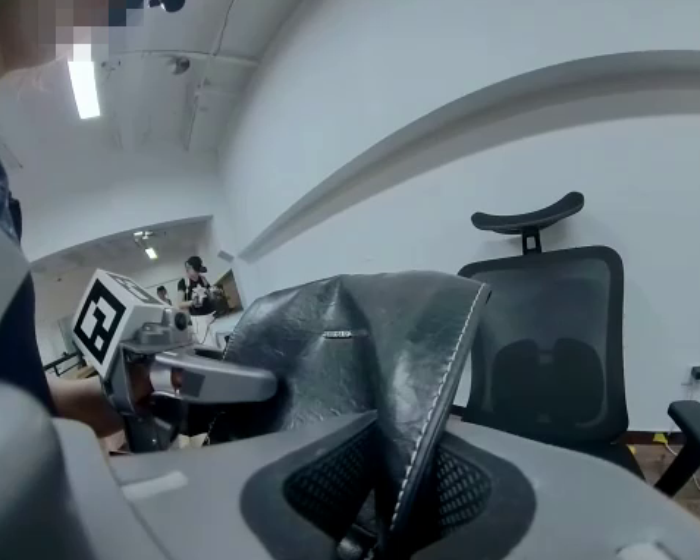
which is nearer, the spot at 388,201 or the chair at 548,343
chair at 548,343
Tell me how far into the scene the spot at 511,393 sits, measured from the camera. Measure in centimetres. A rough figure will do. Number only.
46
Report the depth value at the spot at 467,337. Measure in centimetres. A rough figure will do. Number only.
9
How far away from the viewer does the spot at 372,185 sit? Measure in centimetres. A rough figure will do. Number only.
116
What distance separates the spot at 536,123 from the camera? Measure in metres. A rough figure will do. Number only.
0.53
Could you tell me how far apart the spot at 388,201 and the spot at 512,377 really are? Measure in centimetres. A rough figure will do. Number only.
95
